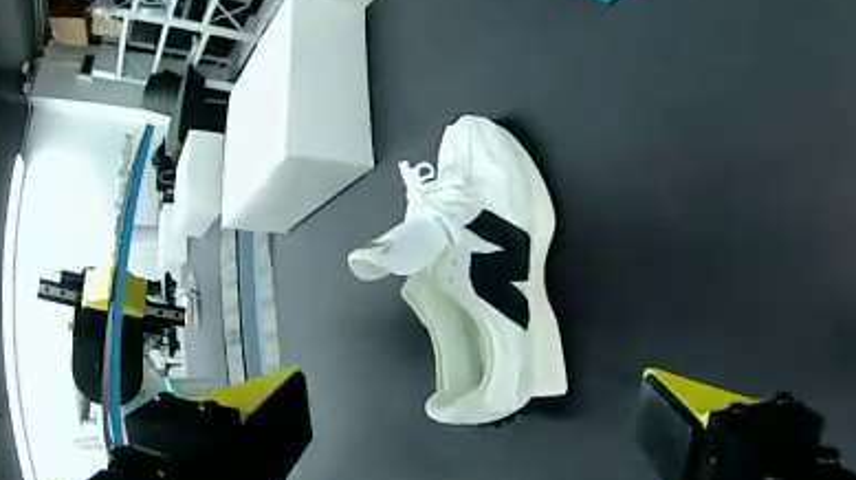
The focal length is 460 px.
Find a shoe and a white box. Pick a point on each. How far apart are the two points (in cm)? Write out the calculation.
Shoe: at (469, 245), depth ≈ 38.5 cm
White box: at (298, 108), depth ≈ 59.2 cm
Gap in the image plane ≈ 29.2 cm
Depth gap = 59.2 − 38.5 = 20.7 cm
Total distance = √(gap in the image plane² + depth gap²) = √(29.2² + 20.7²) = 35.8 cm
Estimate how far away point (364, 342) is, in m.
0.656
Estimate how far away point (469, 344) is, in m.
0.381
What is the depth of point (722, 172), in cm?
30.9
